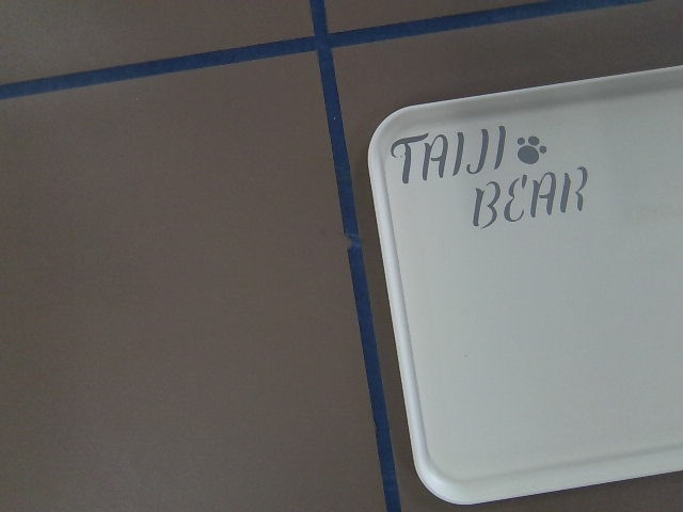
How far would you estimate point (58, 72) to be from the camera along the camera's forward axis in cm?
33.6

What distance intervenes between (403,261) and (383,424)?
0.369ft

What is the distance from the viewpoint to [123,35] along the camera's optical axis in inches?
13.19

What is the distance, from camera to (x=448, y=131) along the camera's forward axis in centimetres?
33.5

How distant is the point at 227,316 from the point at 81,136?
15.8 cm

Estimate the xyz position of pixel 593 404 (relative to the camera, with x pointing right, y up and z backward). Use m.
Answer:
(0.172, -0.100, -0.338)

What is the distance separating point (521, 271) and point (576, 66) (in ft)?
0.472

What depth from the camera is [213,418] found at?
342mm

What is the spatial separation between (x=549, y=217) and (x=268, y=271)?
0.194 metres

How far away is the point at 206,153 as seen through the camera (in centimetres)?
33.7

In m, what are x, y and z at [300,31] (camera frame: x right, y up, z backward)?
(-0.028, 0.154, -0.335)

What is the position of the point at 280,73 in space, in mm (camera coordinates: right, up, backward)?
(-42, 126, -336)

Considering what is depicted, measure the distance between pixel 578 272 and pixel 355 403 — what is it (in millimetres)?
176

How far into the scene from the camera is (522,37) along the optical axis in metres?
0.335

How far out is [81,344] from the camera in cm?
34.0

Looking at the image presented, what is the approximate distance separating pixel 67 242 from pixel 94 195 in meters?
0.037

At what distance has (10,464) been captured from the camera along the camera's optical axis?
0.342 meters

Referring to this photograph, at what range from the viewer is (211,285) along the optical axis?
13.36 inches
